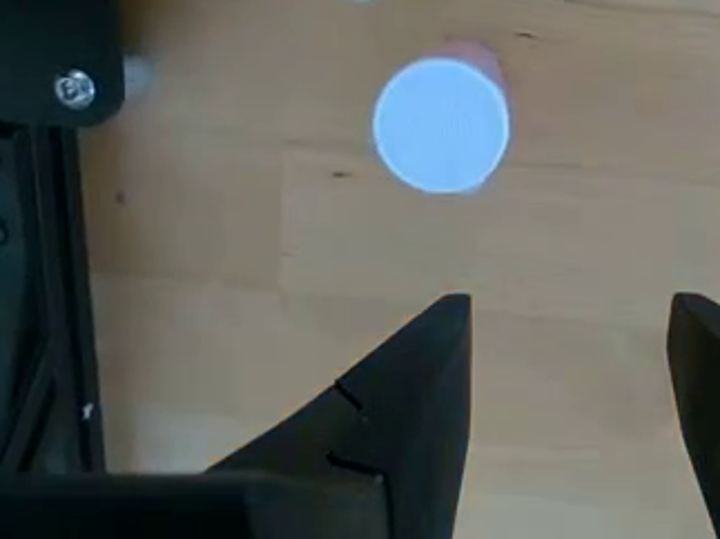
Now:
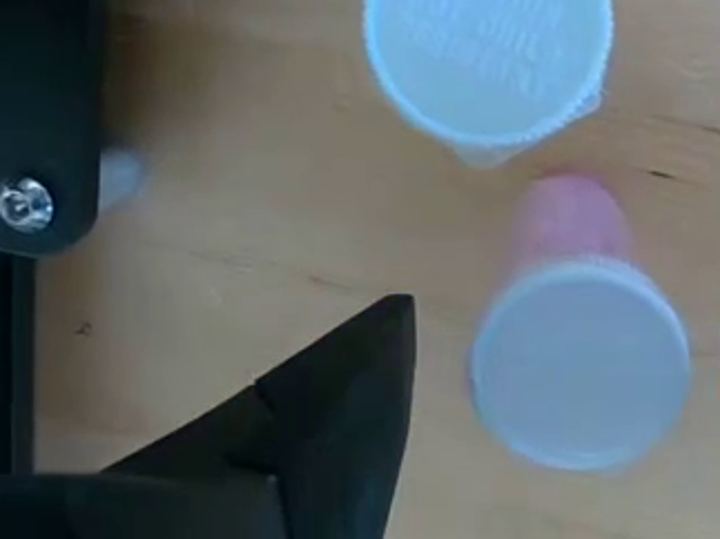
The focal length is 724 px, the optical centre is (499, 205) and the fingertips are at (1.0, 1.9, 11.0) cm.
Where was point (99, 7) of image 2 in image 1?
out of view
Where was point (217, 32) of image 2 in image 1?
out of view
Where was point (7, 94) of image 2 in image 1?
[54, 9]
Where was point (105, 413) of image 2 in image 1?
[144, 264]
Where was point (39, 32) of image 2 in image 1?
out of view
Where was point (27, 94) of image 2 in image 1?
[68, 8]
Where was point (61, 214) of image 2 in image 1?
[100, 94]
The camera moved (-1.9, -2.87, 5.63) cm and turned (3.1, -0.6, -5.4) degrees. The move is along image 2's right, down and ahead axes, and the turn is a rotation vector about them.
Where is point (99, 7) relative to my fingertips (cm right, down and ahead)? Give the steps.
In image 1: out of view, so can't triangulate
Estimated depth ≈ 11.7 cm
Right of the camera = (x - centre x) × depth / focal length = (99 - 499) × 11.7 / 724 = -6.5 cm
Down from the camera = (y - centre y) × depth / focal length = (7 - 205) × 11.7 / 724 = -3.2 cm
Offset = (right, down, depth) - fingertips = (-6.5, -3.2, 11.7) - (1.0, 1.9, 11.0) = (-7.5, -5.1, 0.7) cm
Would closing now pinch that exact spot? no
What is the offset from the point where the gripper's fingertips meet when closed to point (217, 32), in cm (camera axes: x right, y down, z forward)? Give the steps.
In image 1: out of view, so can't triangulate
Estimated depth ≈ 14.0 cm
Right of the camera = (x - centre x) × depth / focal length = (217 - 499) × 14.0 / 724 = -5.5 cm
Down from the camera = (y - centre y) × depth / focal length = (32 - 205) × 14.0 / 724 = -3.3 cm
Offset = (right, down, depth) - fingertips = (-5.5, -3.3, 14.0) - (1.0, 1.9, 11.0) = (-6.5, -5.2, 3.0) cm
Would closing now pinch that exact spot? no
